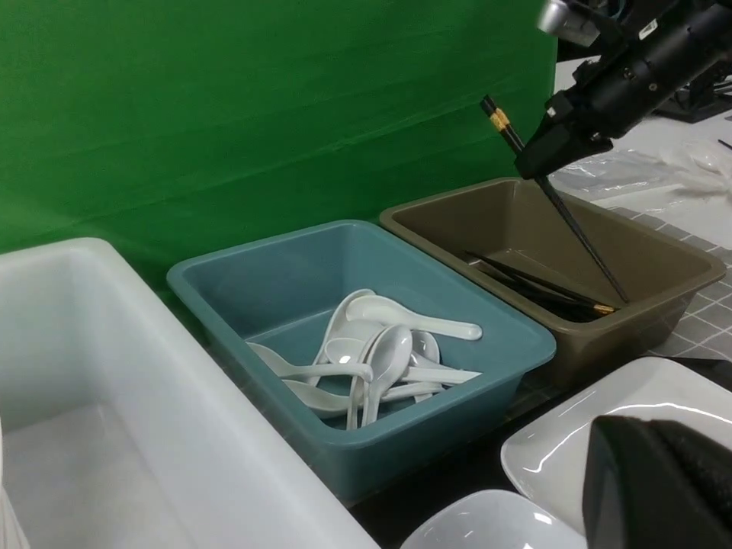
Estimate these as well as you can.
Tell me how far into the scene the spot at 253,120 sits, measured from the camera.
Roughly 0.658 metres

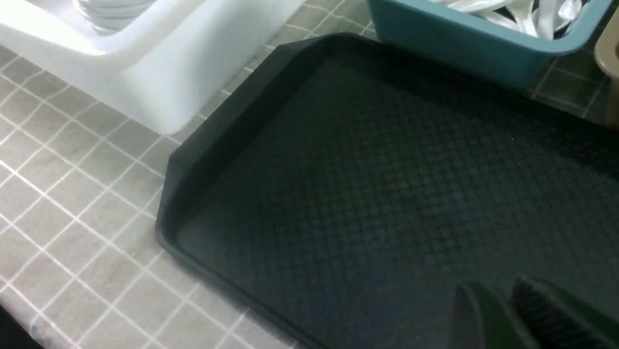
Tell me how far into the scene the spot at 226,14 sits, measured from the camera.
Roughly 0.501 metres

